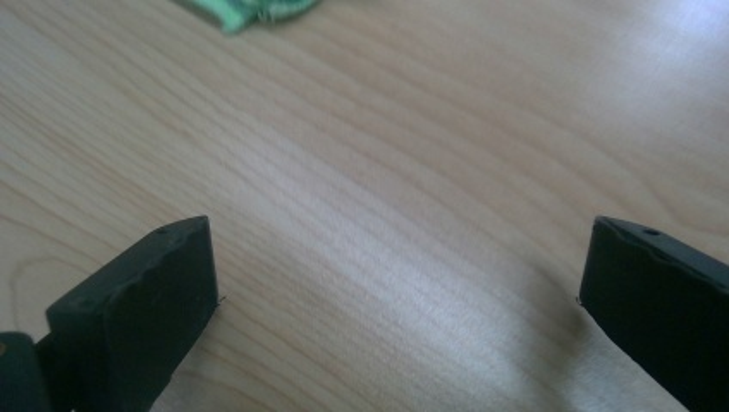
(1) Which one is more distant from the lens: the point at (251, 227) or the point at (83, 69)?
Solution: the point at (83, 69)
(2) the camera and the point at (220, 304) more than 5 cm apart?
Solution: yes
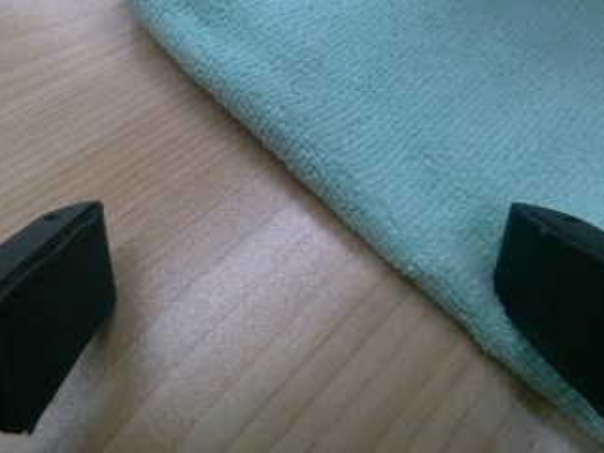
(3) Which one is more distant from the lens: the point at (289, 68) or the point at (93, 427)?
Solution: the point at (289, 68)
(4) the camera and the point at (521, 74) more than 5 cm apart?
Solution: yes
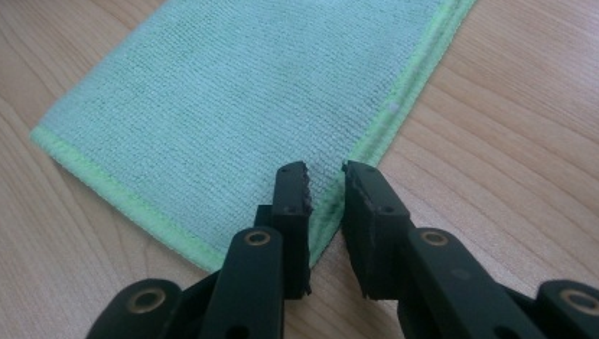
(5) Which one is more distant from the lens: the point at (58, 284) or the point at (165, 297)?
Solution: the point at (58, 284)
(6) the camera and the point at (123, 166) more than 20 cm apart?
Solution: no
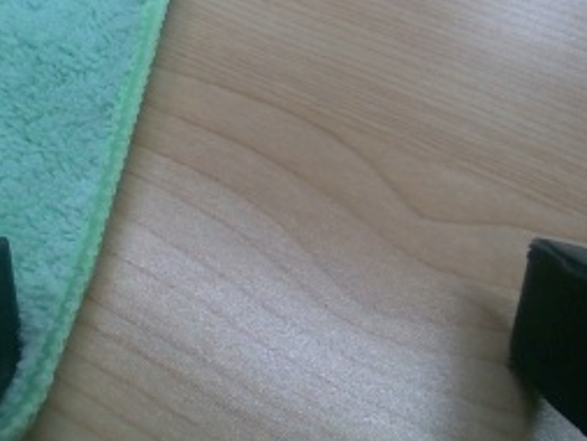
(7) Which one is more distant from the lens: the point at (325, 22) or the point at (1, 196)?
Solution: the point at (325, 22)
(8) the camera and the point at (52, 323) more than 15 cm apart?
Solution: no
